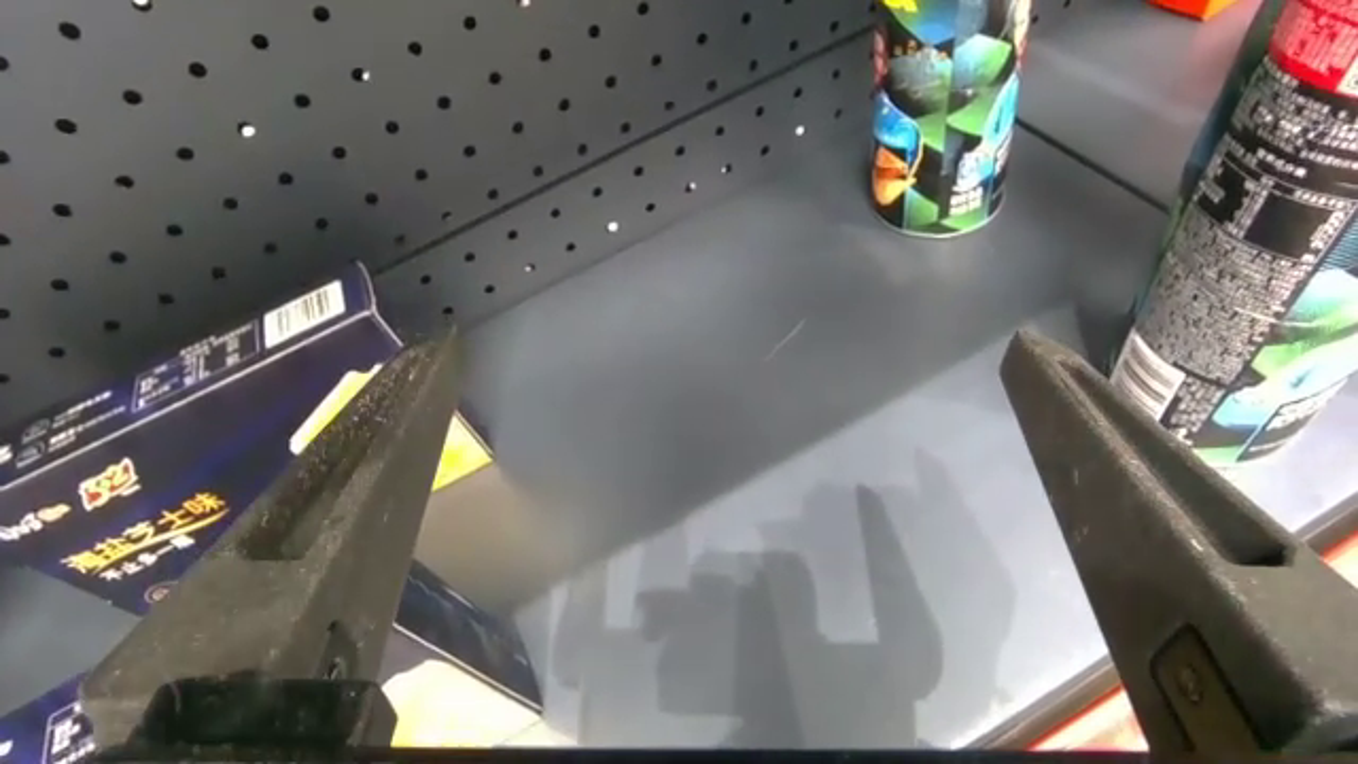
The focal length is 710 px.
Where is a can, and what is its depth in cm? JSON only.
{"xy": [949, 43], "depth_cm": 26.8}
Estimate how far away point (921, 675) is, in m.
0.234
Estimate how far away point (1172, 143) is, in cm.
36.2
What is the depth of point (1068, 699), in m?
0.223
